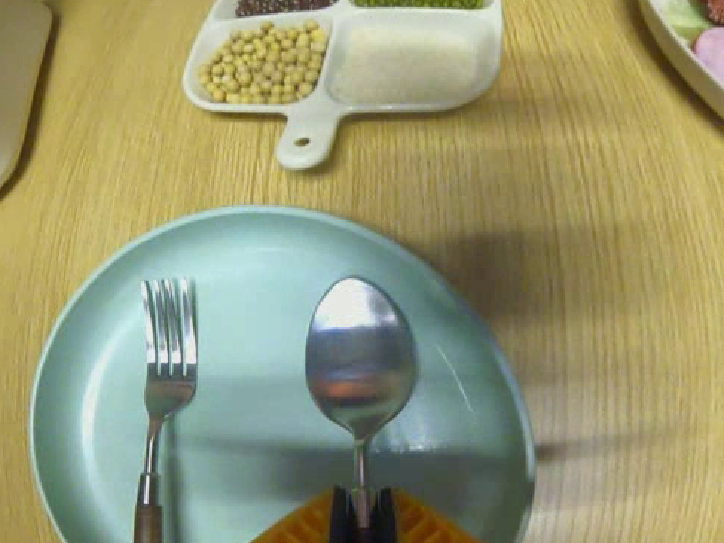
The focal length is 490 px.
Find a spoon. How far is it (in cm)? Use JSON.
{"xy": [362, 356], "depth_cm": 17.0}
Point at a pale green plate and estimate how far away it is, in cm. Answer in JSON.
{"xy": [256, 452], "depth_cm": 18.5}
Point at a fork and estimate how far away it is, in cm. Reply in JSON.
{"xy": [164, 292], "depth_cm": 19.5}
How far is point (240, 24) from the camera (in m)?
0.23
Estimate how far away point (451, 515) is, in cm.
16.3
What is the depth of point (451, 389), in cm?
17.2
